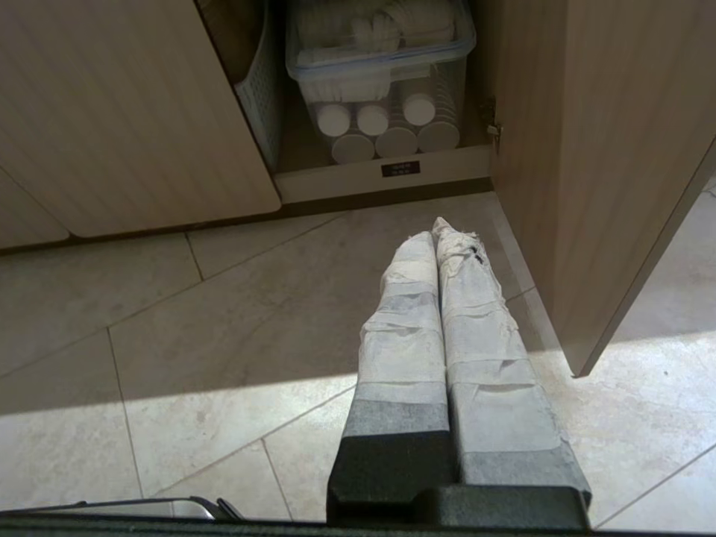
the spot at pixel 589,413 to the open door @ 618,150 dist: 419 mm
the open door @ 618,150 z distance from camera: 429 mm
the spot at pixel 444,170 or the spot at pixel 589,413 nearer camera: the spot at pixel 589,413
